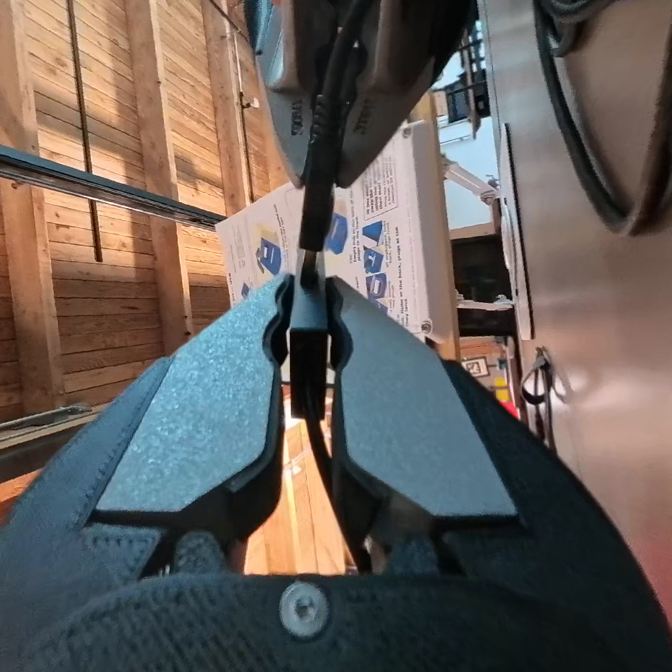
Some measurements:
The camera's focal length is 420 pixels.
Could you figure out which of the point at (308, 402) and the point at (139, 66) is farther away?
point at (139, 66)
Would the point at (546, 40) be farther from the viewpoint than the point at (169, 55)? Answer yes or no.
no
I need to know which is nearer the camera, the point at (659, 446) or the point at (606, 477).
point at (659, 446)
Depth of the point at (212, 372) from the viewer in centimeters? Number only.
8.9
